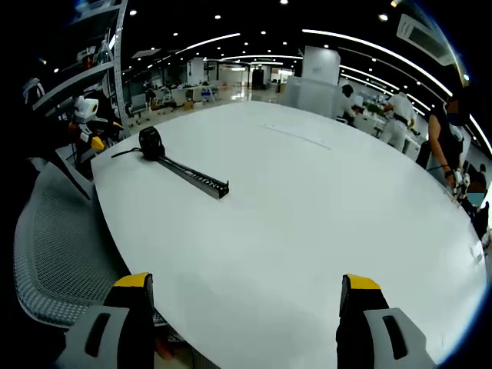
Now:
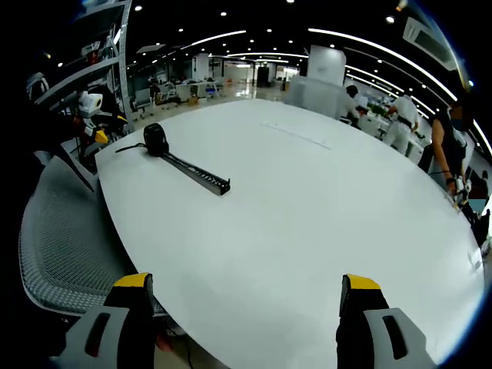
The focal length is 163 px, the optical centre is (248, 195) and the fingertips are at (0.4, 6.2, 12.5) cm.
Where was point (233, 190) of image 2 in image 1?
[231, 193]
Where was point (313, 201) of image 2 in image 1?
[314, 202]
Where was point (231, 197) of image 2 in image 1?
[229, 200]
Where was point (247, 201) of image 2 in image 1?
[245, 204]
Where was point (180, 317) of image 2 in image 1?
[178, 320]
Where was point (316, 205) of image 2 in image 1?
[318, 205]
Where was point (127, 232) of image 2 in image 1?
[123, 239]
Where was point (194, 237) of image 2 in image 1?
[192, 242]
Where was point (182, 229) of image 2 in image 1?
[180, 234]
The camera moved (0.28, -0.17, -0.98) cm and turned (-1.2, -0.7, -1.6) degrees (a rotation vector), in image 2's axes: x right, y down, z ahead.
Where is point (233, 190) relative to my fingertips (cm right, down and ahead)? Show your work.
Same point in image 1: (231, 193)
Lens distortion: small
Corrected for the turn = (231, 193) rotated by (1.2, 0.7, 1.6) degrees = (233, 189)
Parallax in y = 189 - 190 = -1 px, too small to triangulate
Depth ≈ 29.1 cm
Right of the camera = (x - centre x) × depth / focal length = (233 - 248) × 29.1 / 163 = -2.7 cm
Down from the camera = (y - centre y) × depth / focal length = (190 - 195) × 29.1 / 163 = -0.9 cm
From the fingertips = (right, down, depth) - fingertips = (-2.7, -0.9, 29.1) - (0.4, 6.2, 12.5) = (-3.1, -7.1, 16.6) cm
Between the fingers? no
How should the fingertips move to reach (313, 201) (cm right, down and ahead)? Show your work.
Same point in image 1: (314, 202)
Lens distortion: small
Corrected for the turn = (314, 202) rotated by (1.2, 0.7, 1.6) degrees = (316, 200)
Parallax in x = 316 - 313 = 3 px, too small to triangulate
Depth ≈ 28.2 cm
Right of the camera ≈ 11.9 cm
Down from the camera ≈ 1.1 cm
From the fingertips = (right, down, depth) - fingertips = (11.9, 1.1, 28.2) - (0.4, 6.2, 12.5) = (11.5, -5.1, 15.7) cm
Between the fingers? no
